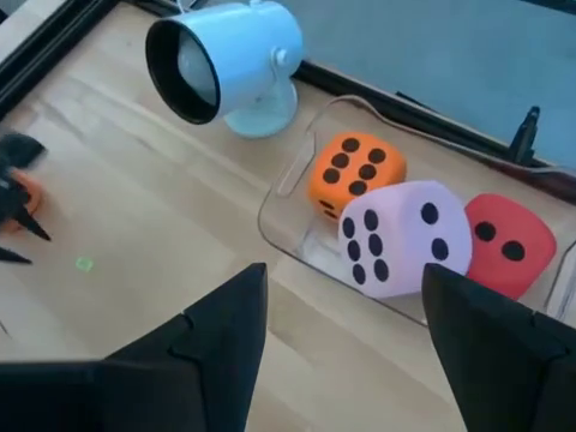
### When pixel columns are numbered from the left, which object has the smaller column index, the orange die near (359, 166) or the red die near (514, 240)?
the orange die

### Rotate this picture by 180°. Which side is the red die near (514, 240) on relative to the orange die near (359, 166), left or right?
left

